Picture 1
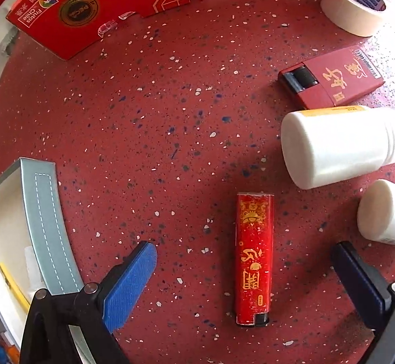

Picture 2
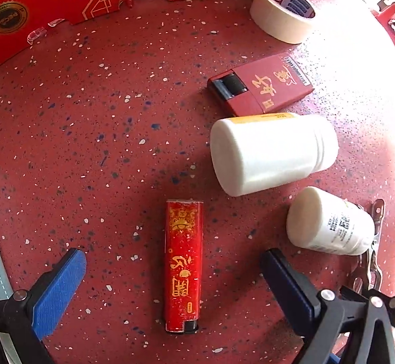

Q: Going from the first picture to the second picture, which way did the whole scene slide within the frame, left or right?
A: left
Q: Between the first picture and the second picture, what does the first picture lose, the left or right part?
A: right
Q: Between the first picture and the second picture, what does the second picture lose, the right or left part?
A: left
